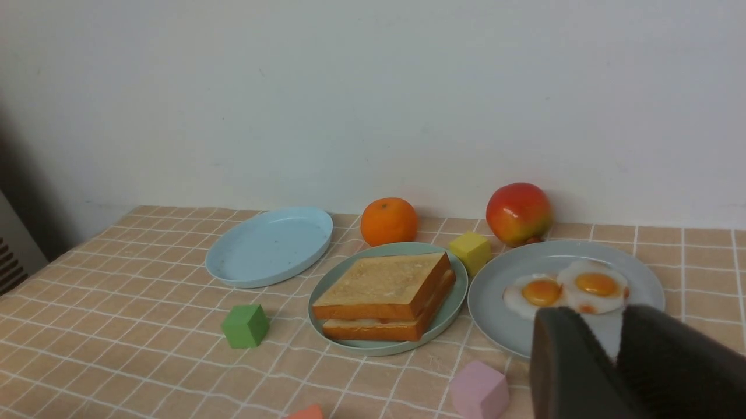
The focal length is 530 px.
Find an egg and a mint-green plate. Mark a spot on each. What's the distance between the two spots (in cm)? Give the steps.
Egg: pixel (594, 286), depth: about 54.5 cm
Mint-green plate: pixel (374, 348), depth: about 53.4 cm
Gap across the image: about 23.4 cm
Depth gap = 54.5 - 53.4 = 1.1 cm
Distance = sqrt(gap across the image^2 + depth gap^2) = sqrt(23.4^2 + 1.1^2) = 23.4 cm
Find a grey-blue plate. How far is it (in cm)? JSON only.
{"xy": [545, 256], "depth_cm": 61.1}
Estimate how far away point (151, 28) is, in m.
0.771
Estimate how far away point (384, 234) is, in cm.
68.4
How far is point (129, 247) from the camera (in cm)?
88.8
